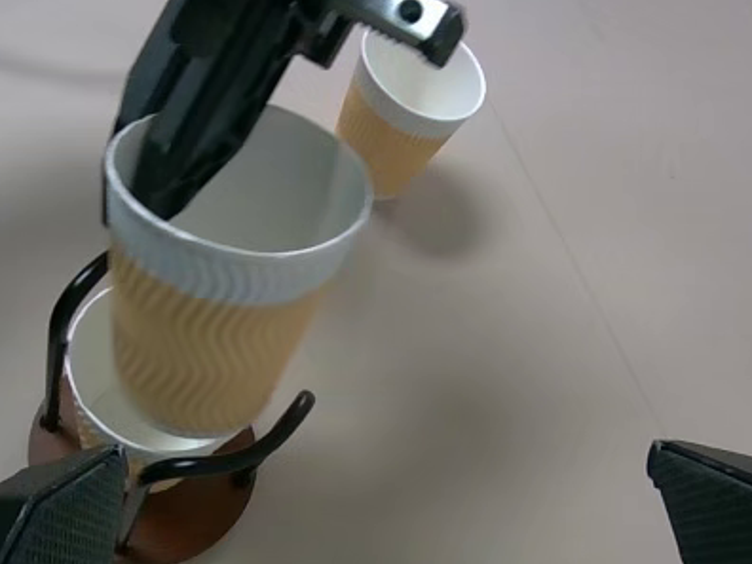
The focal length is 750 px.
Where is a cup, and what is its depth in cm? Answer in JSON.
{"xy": [380, 118], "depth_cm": 40.9}
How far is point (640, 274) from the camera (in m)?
0.53
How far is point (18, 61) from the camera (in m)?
0.42
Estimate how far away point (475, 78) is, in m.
0.41
